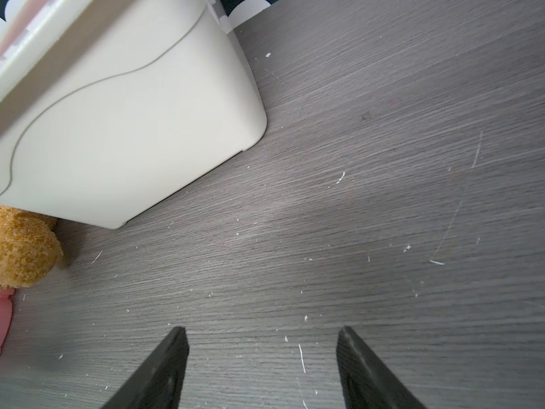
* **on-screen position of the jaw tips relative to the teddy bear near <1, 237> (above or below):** Below.
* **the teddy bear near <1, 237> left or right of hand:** Left.
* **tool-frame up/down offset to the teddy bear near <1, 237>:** 0.09 metres down.
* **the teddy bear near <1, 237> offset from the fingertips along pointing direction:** 0.20 metres.
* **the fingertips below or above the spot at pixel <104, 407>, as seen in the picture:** Above.
